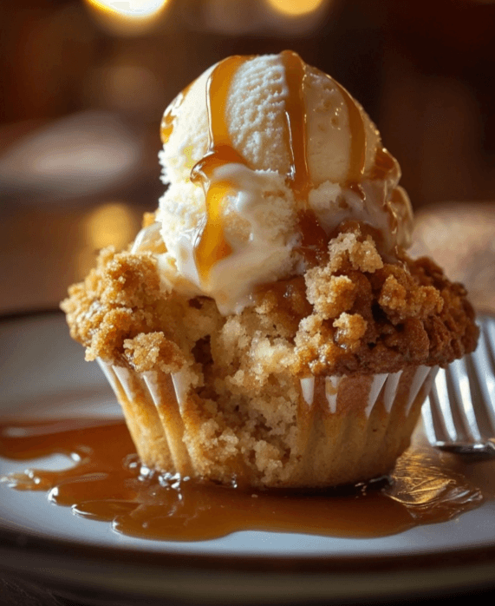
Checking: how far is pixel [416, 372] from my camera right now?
25.5cm
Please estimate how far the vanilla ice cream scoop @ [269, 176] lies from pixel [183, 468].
6.6cm
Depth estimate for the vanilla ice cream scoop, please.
24.5cm
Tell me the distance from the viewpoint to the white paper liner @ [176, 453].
25.9cm
